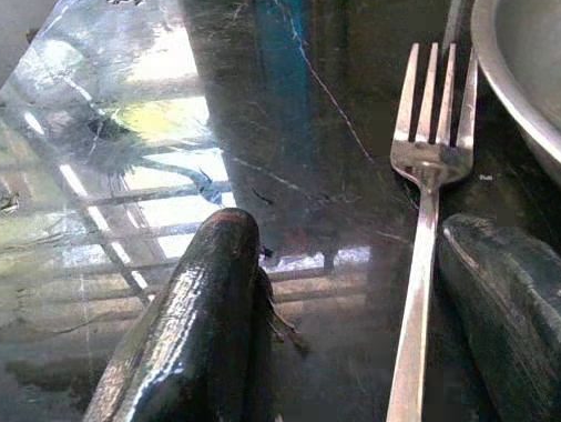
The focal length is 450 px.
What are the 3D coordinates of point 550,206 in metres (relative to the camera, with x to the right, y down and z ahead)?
(0.072, -0.001, 0.114)

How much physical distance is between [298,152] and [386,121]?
0.104 ft

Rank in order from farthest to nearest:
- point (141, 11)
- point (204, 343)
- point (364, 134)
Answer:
point (141, 11) > point (364, 134) > point (204, 343)

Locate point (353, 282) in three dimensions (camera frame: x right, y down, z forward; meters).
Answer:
(0.017, 0.017, 0.105)

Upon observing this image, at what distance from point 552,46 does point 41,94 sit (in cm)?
18.0

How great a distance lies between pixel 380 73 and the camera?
16.0 centimetres

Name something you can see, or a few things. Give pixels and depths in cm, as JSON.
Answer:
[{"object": "fork", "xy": [424, 231], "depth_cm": 11.2}, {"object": "steel bowl", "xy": [546, 88], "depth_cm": 12.2}, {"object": "black table", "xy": [170, 109], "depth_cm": 15.8}]

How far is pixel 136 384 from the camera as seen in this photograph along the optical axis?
0.057 m

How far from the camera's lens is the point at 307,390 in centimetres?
8.9

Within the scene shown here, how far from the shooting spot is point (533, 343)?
61 mm

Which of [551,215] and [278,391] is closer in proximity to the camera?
[278,391]

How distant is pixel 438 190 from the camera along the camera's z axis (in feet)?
0.390

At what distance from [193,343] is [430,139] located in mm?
98

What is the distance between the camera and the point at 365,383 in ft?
0.291

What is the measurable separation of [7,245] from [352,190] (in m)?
0.096

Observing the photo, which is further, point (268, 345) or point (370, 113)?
point (370, 113)

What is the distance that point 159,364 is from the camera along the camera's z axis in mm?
59

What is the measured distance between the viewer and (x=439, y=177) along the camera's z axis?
0.121 m
